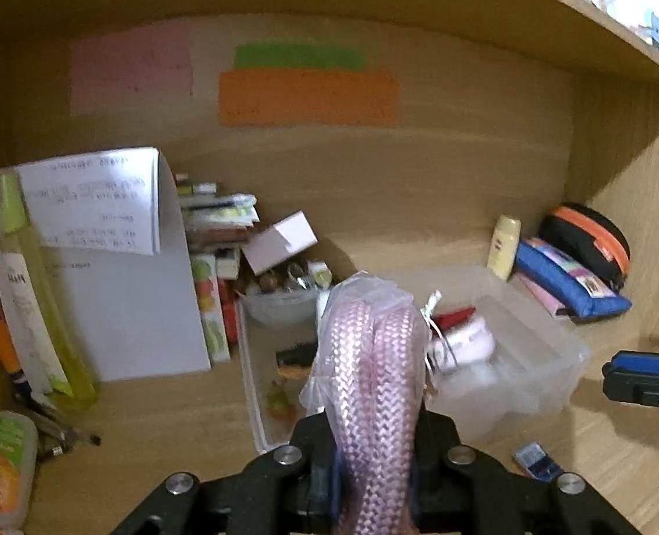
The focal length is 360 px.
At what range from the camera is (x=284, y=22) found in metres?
0.317

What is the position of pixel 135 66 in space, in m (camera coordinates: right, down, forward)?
(-0.212, -0.216, 0.295)

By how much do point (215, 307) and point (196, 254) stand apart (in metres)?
0.052

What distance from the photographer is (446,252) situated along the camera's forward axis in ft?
1.618

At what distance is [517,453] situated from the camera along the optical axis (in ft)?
0.726

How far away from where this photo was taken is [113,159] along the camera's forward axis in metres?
0.193

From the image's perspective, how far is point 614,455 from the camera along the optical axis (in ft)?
0.650

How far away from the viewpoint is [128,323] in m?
0.282

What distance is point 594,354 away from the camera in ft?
1.064

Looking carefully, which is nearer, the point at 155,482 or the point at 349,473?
the point at 349,473

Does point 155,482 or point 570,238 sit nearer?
point 155,482

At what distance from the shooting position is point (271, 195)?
0.398 metres

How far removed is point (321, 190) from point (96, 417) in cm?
33.8

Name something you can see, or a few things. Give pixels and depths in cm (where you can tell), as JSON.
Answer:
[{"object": "green-orange tube", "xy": [4, 467]}, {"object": "clear plastic bin", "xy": [545, 378]}, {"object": "white box", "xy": [283, 236], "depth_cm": 34.9}]

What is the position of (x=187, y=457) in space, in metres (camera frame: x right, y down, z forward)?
(-0.113, 0.140, 0.229)

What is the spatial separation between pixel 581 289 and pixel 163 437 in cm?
47.4

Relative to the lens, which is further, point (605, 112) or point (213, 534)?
point (605, 112)

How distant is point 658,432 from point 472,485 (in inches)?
13.16
